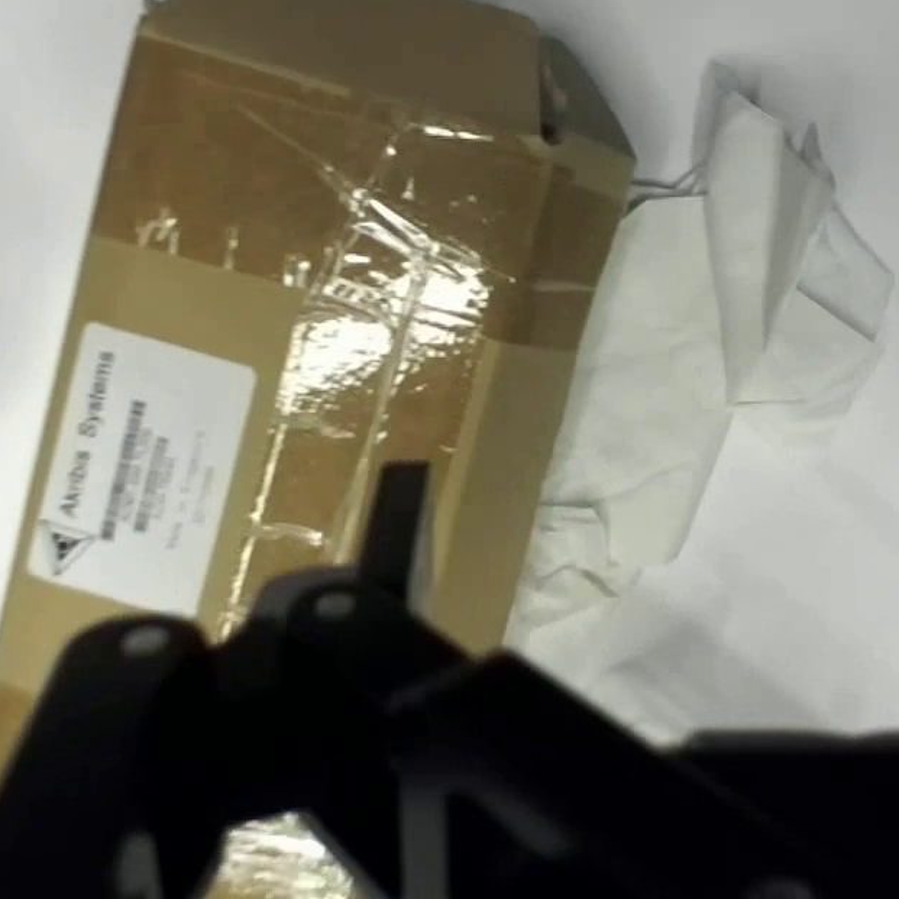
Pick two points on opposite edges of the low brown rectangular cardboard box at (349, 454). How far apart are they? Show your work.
Real size ≈ 14.4 cm
Edge pixels: (53, 380), (535, 501)
Apparent size = √((535 - 53)² + (501 - 380)²) = 497 px
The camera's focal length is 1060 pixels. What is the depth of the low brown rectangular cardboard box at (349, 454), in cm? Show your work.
Depth = focal length × real size / apparent size = 1060 × 14.4 / 497 = 30.7 cm
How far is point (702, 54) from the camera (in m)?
0.355
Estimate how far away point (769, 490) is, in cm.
37.7
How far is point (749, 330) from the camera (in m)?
0.366
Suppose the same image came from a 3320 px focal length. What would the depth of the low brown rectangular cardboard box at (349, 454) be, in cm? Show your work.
Depth = focal length × real size / apparent size = 3320 × 14.4 / 497 = 96.2 cm
